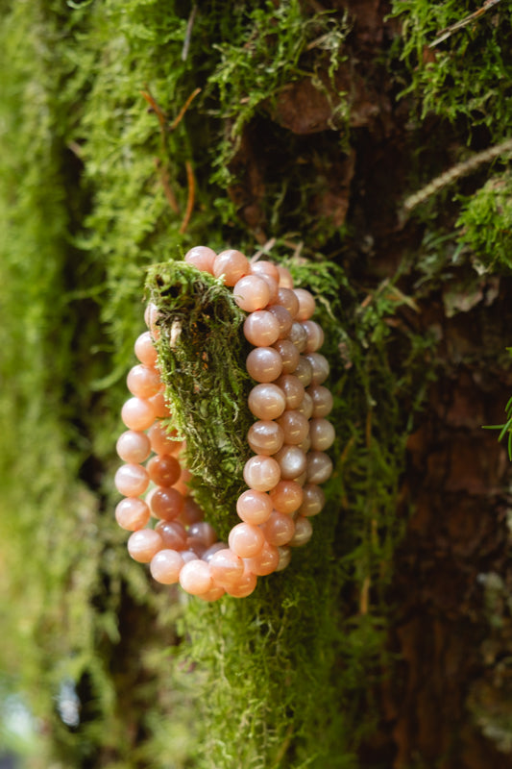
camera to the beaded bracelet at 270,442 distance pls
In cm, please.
Approximately 18 centimetres.
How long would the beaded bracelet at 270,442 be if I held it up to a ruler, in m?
I make the beaded bracelet at 270,442 about 0.07 metres.
